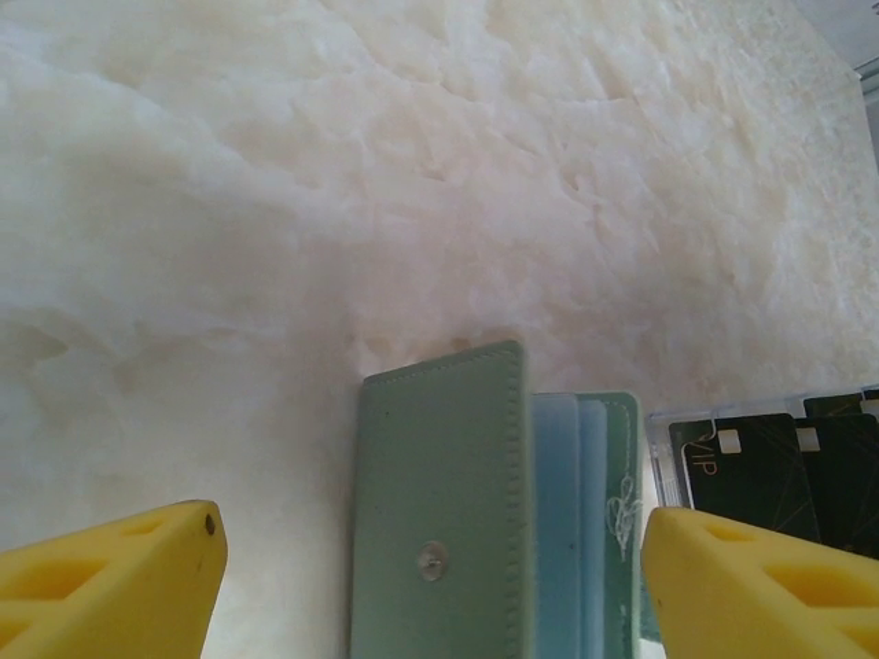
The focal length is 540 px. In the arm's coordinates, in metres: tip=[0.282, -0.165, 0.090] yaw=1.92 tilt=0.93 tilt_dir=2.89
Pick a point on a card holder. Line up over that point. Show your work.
Card holder: pixel (440, 510)
Where the gripper would land: (269, 511)
Offset right in the image ≈ 0.025 m
Offset up in the image ≈ 0.002 m
Image right, in the arm's axes = (cos(yaw), sin(yaw)) = (cos(1.92), sin(1.92)) = (-0.342, 0.940)
Image up, in the arm's axes = (-sin(yaw), cos(yaw)) = (-0.940, -0.342)
Move = offset right × image right + offset up × image up = 0.025 × (-0.342, 0.940) + 0.002 × (-0.940, -0.342) = (-0.010, 0.023) m
Goal = tip + move = (0.282, -0.165) + (-0.010, 0.023) = (0.272, -0.142) m
Length of the move = √((-0.010)² + 0.023²) = 0.025 m
Already lined up (within 0.02 m)? 0.025 ≥ 0.02, so no
